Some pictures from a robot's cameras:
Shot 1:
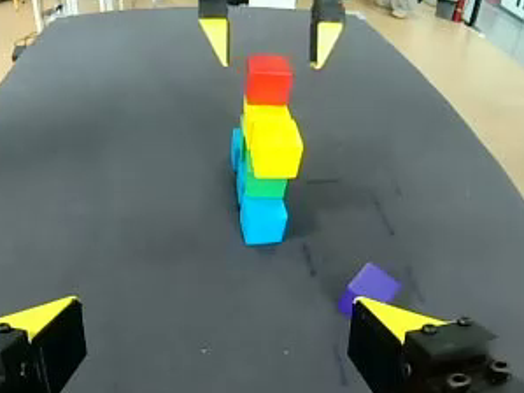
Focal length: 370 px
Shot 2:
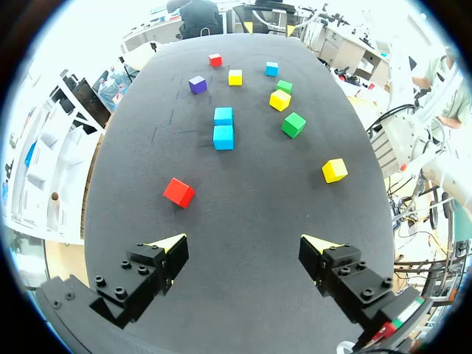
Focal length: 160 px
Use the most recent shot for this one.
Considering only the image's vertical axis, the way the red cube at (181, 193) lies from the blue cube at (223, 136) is down.
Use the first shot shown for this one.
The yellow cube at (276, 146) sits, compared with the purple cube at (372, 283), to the left in the photo.
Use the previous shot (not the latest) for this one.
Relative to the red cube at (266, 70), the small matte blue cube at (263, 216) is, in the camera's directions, 0.1 inches left, 4.2 inches down and 0.6 inches forward.
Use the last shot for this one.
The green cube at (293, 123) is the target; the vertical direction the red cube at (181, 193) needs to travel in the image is up.
